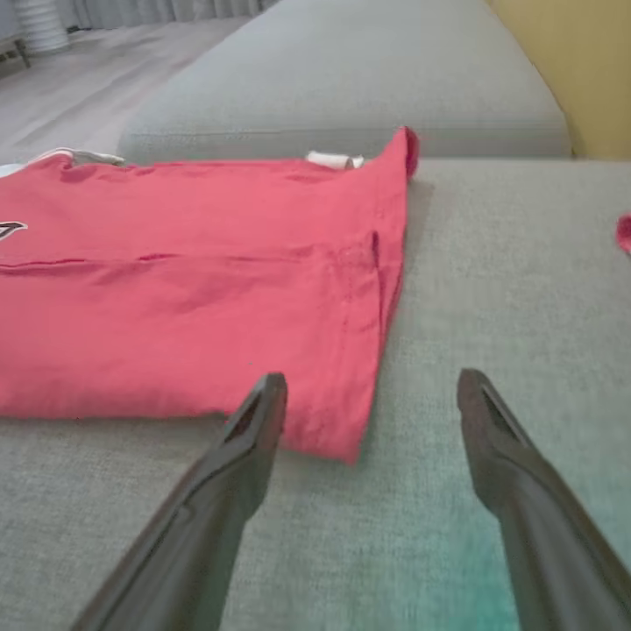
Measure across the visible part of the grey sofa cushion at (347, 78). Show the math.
Actual size ≈ 48.7 cm
Edge pixels: (167, 82), (538, 75)
Size in the image = √((538 - 167)² + (82 - 75)²) = 371 px
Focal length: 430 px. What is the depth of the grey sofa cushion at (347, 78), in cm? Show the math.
Depth = focal length · actual size / size in the image = 430 · 48.7 / 371 = 56.4 cm
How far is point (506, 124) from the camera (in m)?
0.464
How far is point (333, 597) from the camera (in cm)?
11.0
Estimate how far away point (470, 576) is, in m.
0.112
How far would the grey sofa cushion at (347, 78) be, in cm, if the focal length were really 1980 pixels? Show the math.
Depth = focal length · actual size / size in the image = 1980 · 48.7 / 371 = 259.9 cm
